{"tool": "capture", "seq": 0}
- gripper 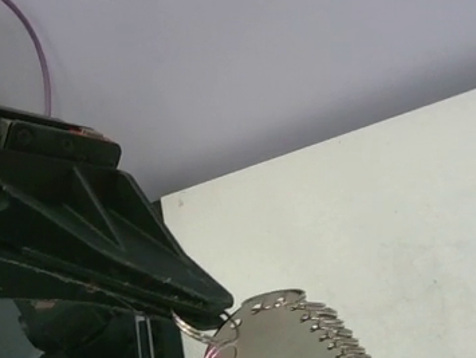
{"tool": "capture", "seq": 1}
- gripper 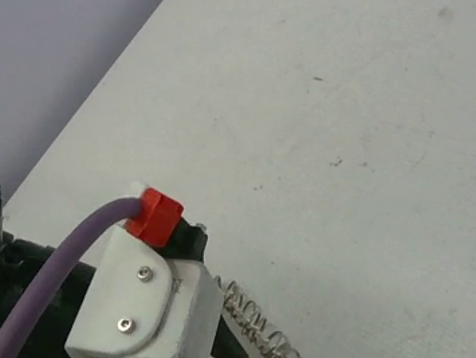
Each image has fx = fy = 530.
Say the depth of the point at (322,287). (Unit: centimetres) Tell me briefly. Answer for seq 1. Roughly 38.3 cm.
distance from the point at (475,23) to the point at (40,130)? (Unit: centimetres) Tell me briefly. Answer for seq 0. Roughly 77.0 cm in a straight line.
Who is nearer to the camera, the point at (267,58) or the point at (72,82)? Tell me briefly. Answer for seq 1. the point at (267,58)
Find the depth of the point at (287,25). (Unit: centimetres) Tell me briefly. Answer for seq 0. Roughly 72.1 cm.
